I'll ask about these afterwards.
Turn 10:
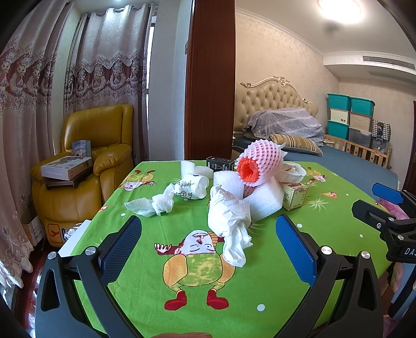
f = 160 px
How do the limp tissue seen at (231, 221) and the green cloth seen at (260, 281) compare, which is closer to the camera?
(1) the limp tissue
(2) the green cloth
(2) the green cloth
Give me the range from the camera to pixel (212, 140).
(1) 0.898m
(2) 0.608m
(1) 0.898m
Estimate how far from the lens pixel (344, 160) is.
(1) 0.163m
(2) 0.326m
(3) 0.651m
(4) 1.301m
(4) 1.301m
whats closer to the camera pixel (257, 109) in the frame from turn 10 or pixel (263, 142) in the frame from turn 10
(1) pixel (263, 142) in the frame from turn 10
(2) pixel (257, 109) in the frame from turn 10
(1) pixel (263, 142) in the frame from turn 10
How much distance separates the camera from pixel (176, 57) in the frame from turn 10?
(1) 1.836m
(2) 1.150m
(2) 1.150m
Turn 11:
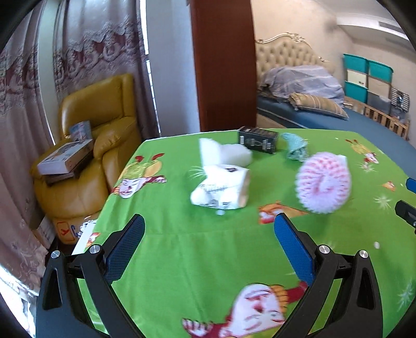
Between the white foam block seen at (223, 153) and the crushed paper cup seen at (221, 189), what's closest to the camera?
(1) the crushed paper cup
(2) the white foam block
(1) the crushed paper cup
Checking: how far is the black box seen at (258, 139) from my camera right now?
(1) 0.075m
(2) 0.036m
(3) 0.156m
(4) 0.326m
(4) 0.326m
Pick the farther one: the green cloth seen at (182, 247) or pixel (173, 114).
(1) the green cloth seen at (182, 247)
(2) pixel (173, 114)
(2) pixel (173, 114)
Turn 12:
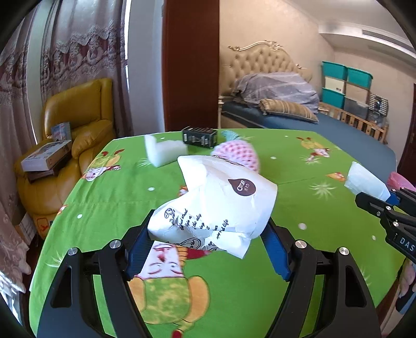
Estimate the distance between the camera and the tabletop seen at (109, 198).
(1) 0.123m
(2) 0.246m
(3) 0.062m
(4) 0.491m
(2) 0.246m
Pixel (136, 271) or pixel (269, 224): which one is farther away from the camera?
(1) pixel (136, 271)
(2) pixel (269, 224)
(2) pixel (269, 224)
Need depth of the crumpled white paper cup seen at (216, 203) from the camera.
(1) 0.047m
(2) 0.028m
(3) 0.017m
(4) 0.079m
(4) 0.079m
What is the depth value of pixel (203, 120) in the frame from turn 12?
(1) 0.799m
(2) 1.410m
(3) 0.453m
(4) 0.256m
(1) 0.799m
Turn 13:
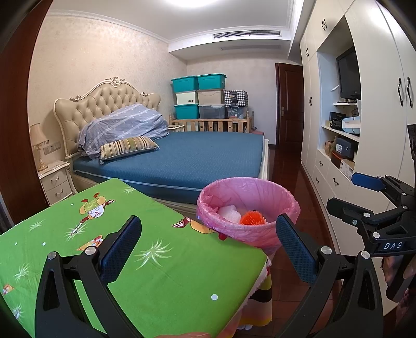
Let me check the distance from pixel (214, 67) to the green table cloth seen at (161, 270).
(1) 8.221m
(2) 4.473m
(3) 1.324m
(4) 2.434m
(2) 4.473m
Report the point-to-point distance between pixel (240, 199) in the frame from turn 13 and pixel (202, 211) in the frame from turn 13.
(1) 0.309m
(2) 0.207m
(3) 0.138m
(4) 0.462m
(2) 0.207m
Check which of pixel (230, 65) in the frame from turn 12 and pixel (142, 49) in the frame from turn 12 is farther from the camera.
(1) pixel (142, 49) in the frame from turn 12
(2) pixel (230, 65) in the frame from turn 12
(2) pixel (230, 65) in the frame from turn 12
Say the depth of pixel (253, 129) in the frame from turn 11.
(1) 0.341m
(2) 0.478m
(1) 0.341m
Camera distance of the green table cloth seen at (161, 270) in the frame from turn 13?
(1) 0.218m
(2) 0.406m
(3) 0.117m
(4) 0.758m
(1) 0.218m
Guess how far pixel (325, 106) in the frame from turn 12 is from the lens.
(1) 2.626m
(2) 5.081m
(1) 2.626m
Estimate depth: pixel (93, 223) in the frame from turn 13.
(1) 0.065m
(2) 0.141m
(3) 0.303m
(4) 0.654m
(3) 0.303m
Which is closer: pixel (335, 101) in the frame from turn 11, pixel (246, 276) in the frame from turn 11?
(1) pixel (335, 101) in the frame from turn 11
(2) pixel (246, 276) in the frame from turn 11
(2) pixel (246, 276) in the frame from turn 11
